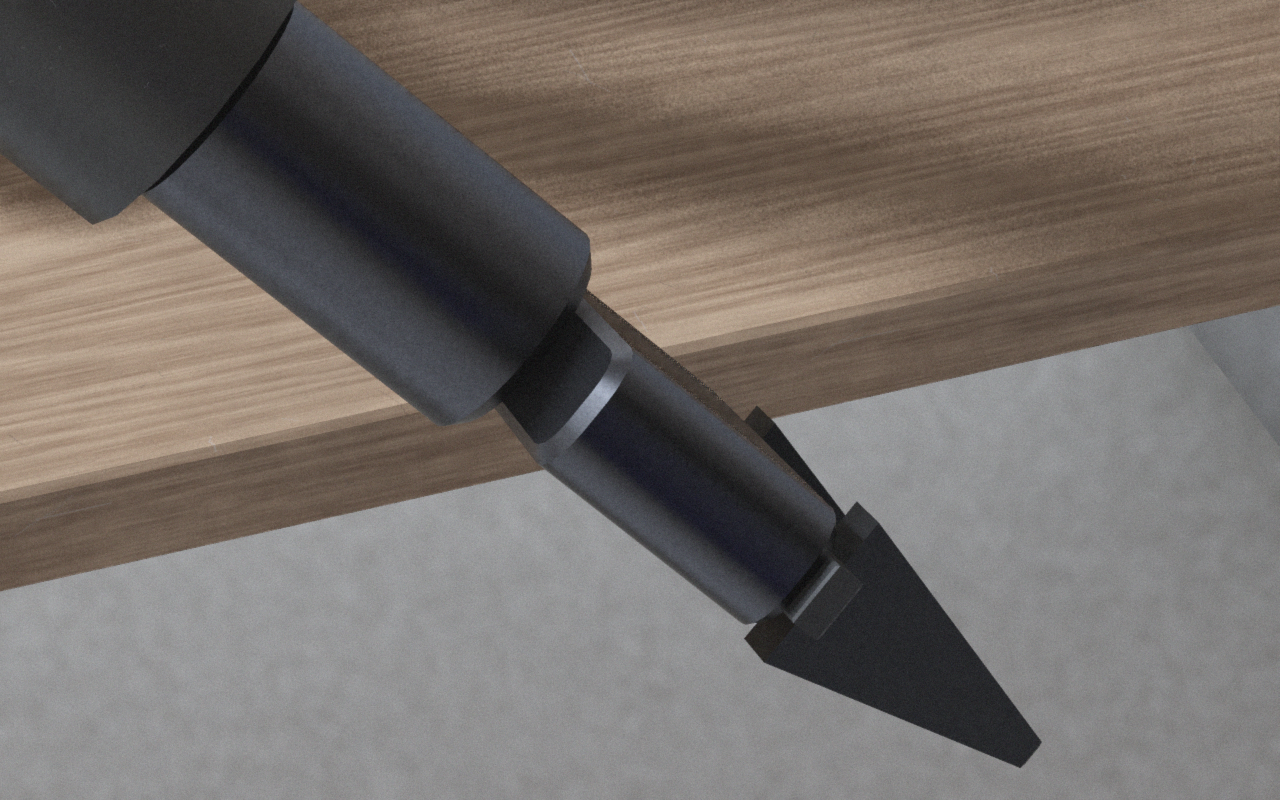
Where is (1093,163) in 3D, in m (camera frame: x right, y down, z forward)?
(0.119, -0.062, 1.112)

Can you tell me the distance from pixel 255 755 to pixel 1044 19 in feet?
3.45

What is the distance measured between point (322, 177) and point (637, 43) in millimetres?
468

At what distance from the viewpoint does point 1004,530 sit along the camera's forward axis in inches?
89.21

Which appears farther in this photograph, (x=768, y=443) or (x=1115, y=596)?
(x=1115, y=596)

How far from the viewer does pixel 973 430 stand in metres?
2.34

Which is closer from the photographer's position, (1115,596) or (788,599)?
(788,599)

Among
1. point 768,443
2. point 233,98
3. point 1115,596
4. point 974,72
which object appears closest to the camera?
point 233,98

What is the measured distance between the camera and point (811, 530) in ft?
2.30

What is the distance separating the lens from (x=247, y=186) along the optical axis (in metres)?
0.70

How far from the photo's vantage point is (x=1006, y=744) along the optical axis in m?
0.73

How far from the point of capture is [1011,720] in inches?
28.85

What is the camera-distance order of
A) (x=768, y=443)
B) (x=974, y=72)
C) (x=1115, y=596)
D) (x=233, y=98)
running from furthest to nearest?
(x=1115, y=596), (x=974, y=72), (x=768, y=443), (x=233, y=98)

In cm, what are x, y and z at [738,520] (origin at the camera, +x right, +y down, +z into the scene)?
(1.6, 2.0, 69.5)

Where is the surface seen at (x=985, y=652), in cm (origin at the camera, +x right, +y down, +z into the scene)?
(17.8, 13.0, 218.6)

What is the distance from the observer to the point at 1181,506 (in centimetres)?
227.9

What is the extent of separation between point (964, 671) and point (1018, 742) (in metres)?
0.02

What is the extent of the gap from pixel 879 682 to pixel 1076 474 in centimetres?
159.4

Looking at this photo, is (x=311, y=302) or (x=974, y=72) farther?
(x=974, y=72)

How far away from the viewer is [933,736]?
84.06 inches

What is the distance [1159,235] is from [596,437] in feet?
1.39

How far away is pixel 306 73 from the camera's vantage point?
70.5 centimetres
